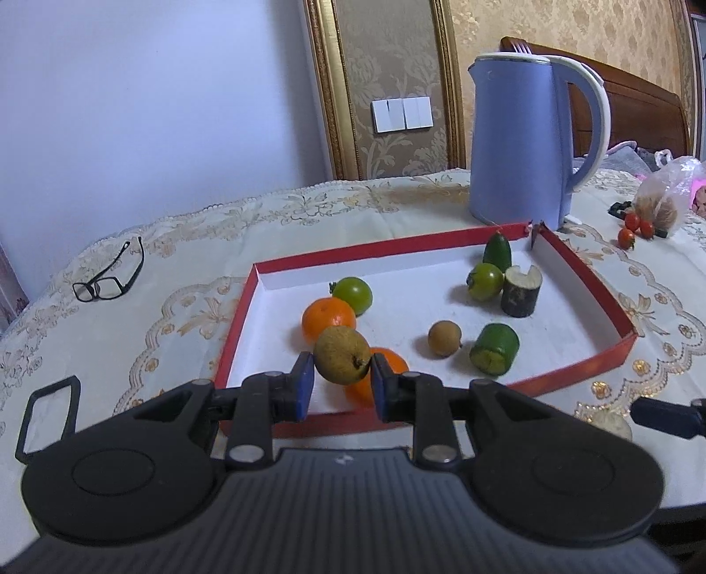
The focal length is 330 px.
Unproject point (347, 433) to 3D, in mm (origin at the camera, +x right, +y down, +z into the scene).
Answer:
(2, 98, 193)

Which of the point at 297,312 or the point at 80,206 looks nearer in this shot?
the point at 297,312

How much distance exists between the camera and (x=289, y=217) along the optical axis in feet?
1.659

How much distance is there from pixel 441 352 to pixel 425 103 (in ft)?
2.620

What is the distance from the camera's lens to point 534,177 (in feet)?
1.107

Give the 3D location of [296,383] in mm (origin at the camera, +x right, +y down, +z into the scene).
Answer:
(-16, 35, 107)

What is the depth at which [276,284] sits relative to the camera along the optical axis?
13.52 inches

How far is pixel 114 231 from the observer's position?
2.733ft

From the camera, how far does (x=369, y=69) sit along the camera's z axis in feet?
2.394

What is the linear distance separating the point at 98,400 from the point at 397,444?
0.273 m

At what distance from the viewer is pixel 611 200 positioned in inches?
17.14

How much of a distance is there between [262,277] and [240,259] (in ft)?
0.317

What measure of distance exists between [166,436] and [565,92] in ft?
1.514

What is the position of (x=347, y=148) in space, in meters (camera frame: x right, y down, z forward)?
(0.012, -0.339, 0.810)

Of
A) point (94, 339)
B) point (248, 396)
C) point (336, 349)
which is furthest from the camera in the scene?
point (94, 339)

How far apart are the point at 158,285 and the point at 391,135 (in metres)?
0.703

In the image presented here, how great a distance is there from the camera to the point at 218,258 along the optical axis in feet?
1.418

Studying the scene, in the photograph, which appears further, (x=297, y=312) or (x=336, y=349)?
(x=297, y=312)

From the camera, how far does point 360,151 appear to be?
836 millimetres

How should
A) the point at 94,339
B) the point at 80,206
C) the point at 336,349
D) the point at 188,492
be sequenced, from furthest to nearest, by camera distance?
the point at 80,206 → the point at 94,339 → the point at 336,349 → the point at 188,492

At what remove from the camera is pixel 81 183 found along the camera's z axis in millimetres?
732

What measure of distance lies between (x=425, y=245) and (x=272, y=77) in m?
0.720
